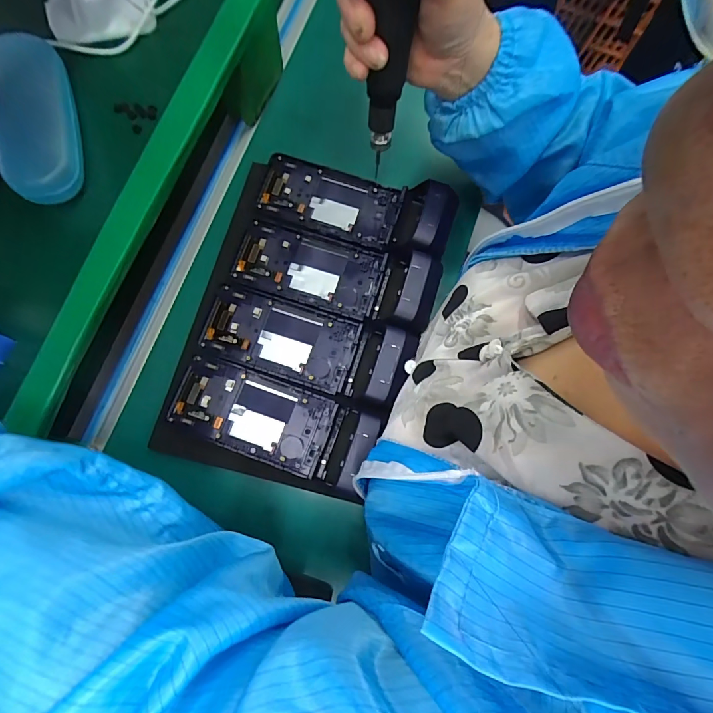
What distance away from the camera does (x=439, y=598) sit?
0.430 ft

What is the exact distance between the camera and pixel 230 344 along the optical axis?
0.412 metres

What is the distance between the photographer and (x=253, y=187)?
46.3cm

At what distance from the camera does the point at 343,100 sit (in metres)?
0.448

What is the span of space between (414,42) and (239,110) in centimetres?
27.8

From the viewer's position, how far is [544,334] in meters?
0.229

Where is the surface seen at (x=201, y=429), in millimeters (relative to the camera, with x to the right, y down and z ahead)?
(-158, 75, 395)

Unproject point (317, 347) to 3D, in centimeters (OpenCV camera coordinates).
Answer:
(-4.2, -1.0, 42.1)

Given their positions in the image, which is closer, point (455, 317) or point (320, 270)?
point (455, 317)

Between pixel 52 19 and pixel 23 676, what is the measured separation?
0.525m

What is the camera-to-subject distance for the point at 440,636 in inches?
4.74

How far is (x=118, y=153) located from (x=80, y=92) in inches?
2.79

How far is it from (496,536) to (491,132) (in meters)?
0.320

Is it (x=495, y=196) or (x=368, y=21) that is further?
(x=495, y=196)

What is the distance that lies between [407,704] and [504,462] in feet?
0.372

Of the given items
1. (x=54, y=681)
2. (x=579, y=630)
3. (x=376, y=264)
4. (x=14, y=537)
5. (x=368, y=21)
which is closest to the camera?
(x=579, y=630)

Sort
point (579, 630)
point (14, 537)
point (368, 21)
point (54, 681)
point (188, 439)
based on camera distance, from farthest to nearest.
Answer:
point (188, 439) → point (368, 21) → point (14, 537) → point (54, 681) → point (579, 630)

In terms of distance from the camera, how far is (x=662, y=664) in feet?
0.413

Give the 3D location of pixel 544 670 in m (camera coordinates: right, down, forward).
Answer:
(0.058, 0.096, 0.119)

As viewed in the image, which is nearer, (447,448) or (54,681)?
(54,681)

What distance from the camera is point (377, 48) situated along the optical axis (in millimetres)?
269

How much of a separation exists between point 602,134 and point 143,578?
17.69 inches

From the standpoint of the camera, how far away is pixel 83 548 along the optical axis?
0.665 feet
